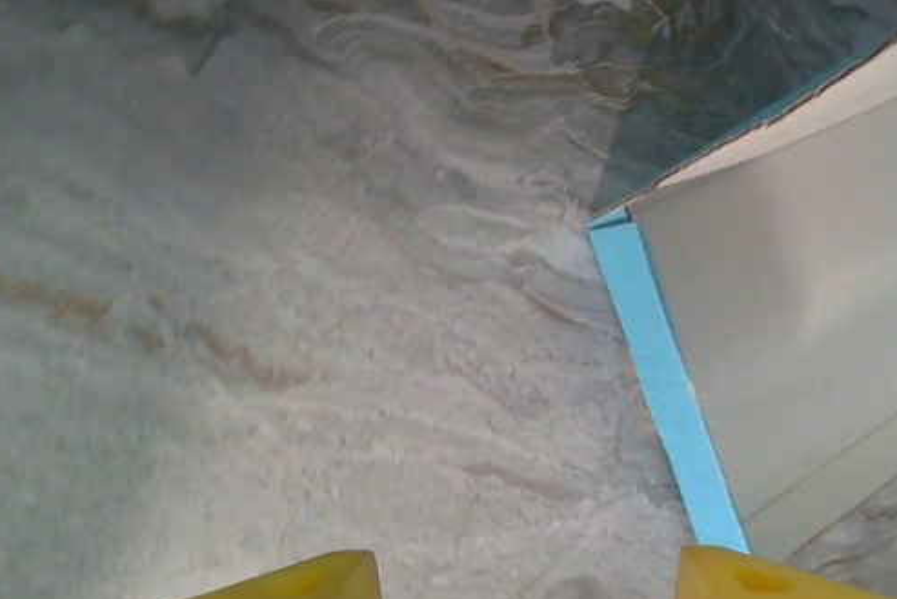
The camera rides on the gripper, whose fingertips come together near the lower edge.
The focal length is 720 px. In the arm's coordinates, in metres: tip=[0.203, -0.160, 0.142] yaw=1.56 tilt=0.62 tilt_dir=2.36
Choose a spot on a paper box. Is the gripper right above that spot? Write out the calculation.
Paper box: at (836, 286)
Where the gripper would land: (329, 432)
Offset right in the image ≈ 0.208 m
Offset up in the image ≈ 0.045 m
Image right, in the arm's axes = (cos(yaw), sin(yaw)) = (cos(1.56), sin(1.56)) = (0.011, 1.000)
Image up, in the arm's axes = (-sin(yaw), cos(yaw)) = (-1.000, 0.011)
Move = offset right × image right + offset up × image up = 0.208 × (0.011, 1.000) + 0.045 × (-1.000, 0.011) = (-0.043, 0.208) m
Goal = tip + move = (0.203, -0.160) + (-0.043, 0.208) = (0.160, 0.048) m
Distance to move = √((-0.043)² + 0.208²) = 0.212 m
Lined up (within 0.02 m)? 0.212 ≥ 0.02, so no
